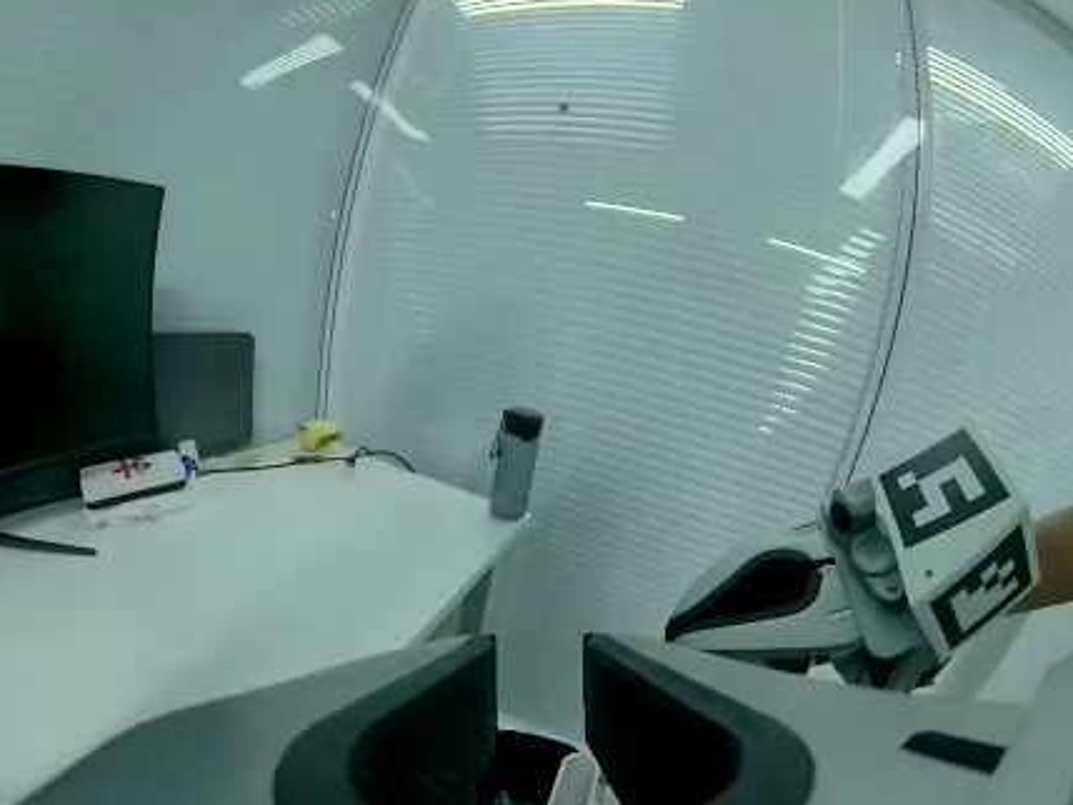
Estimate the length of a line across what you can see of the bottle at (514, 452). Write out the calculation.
True size ≈ 20.2 cm
Opposite edges: (502, 515), (523, 407)
Size in the image = √((523 - 502)² + (515 - 407)²) = 110 px
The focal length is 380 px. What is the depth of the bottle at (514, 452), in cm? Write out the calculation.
Distance = focal length · true size / size in the image = 380 · 20.2 / 110 = 69.8 cm
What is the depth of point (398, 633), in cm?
38.1
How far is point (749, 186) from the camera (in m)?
0.550
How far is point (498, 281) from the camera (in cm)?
71.4
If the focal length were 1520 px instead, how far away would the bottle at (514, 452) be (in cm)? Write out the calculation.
Distance = focal length · true size / size in the image = 1520 · 20.2 / 110 = 279.1 cm
